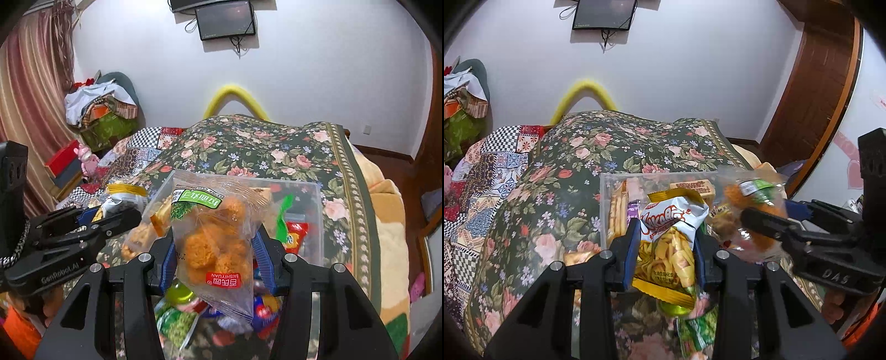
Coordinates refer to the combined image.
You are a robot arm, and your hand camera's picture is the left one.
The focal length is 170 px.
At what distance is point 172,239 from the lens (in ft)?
0.309

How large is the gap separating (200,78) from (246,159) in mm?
1125

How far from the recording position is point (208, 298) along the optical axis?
0.323 feet

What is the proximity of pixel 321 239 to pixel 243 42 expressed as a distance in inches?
51.52

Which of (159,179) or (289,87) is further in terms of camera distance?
(289,87)

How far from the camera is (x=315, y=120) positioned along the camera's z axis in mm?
1185

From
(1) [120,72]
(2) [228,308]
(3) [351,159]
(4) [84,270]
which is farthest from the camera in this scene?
(1) [120,72]

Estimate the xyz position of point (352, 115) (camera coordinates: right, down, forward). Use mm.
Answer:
(1163, -581, 1019)

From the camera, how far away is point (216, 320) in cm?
14.2

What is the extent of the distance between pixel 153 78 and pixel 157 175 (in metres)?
1.300

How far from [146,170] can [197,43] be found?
3.755 ft

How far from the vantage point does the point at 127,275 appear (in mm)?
61

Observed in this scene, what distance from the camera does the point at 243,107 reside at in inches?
50.23

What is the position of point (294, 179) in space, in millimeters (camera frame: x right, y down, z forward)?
(163, -9, 331)

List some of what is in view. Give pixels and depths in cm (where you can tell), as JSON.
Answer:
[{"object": "round yellow-green jelly cup", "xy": [179, 294], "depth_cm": 19.1}, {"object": "bed", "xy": [276, 147], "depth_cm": 46.5}, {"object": "clear plastic bin", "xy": [315, 222]}, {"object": "crinkly green packet", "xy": [176, 321], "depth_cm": 15.4}]

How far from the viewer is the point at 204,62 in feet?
3.530

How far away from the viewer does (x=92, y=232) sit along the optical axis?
3.83 inches

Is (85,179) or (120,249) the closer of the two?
(120,249)
